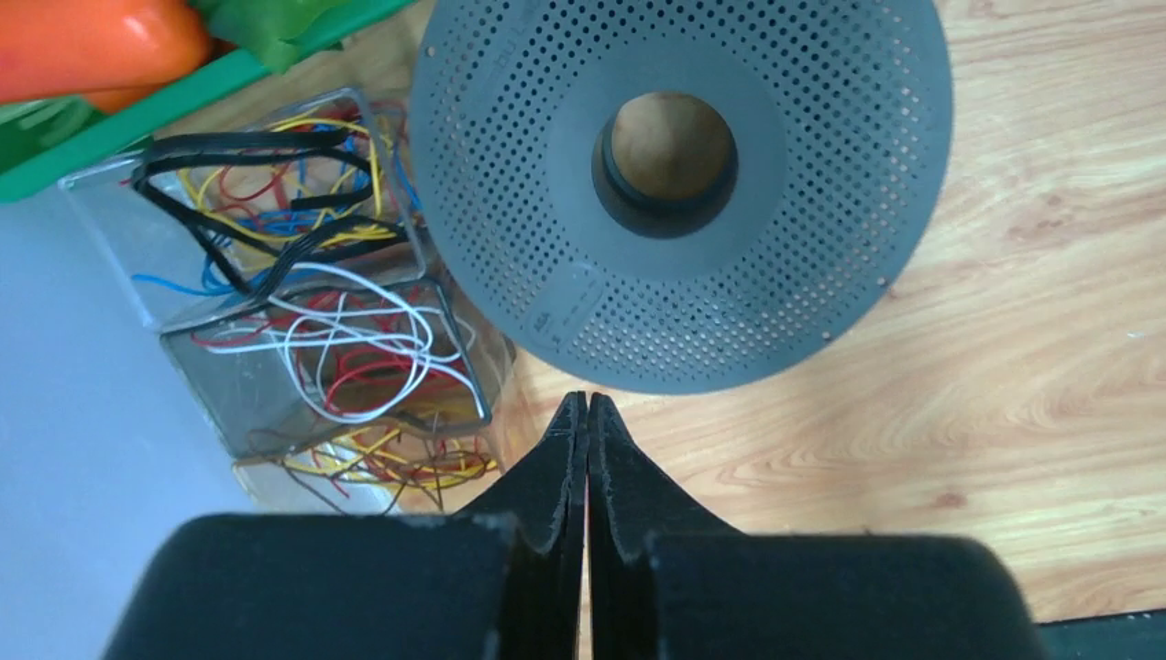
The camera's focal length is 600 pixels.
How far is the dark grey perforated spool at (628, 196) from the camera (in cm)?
22.7
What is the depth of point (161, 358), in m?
0.351
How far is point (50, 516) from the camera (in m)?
0.282
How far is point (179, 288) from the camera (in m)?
0.302
